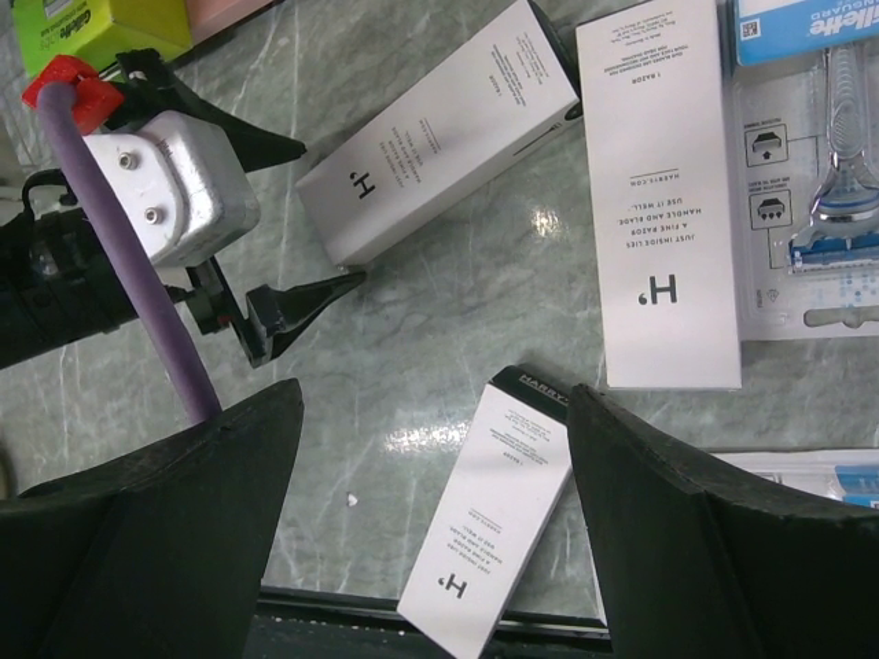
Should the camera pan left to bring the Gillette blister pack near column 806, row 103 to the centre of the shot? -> No.
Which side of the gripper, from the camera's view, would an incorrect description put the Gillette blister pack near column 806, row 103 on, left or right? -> Left.
